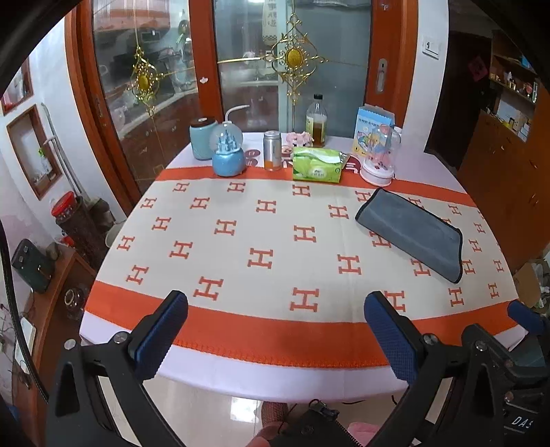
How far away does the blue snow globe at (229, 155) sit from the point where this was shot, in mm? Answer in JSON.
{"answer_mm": 551}
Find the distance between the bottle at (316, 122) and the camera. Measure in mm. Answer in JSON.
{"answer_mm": 645}
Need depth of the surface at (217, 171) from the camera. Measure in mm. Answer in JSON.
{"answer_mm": 585}
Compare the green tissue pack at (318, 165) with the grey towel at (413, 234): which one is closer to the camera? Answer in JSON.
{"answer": "grey towel"}
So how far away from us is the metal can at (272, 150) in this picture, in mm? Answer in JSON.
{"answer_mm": 567}
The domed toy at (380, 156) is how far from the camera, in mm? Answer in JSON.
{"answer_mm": 522}
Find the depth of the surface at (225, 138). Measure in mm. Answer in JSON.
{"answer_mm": 533}
